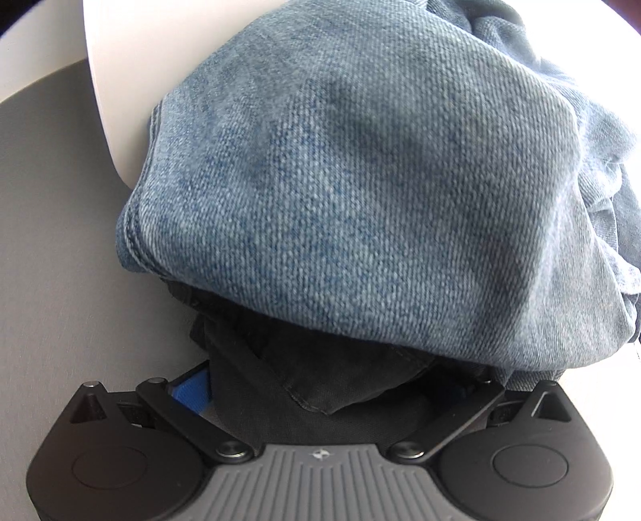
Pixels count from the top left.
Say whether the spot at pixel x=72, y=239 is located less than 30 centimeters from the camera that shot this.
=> Yep
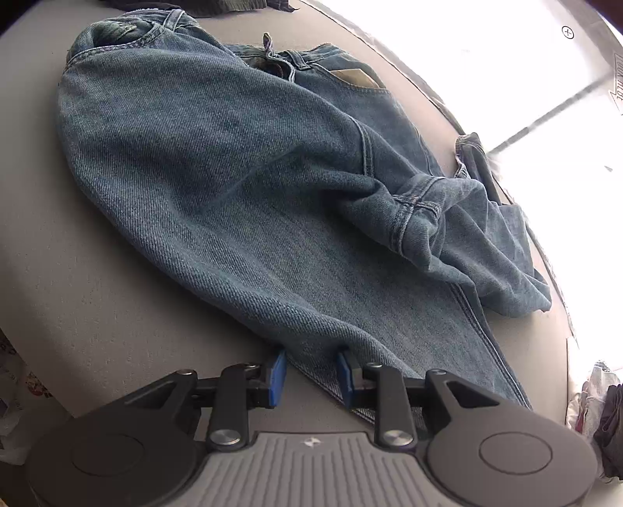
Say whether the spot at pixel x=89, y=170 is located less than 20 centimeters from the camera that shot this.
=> Yep
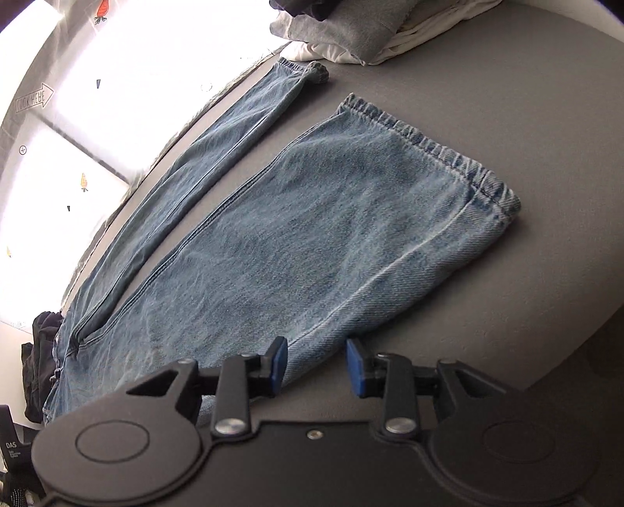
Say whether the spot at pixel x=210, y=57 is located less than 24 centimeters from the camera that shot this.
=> Nope
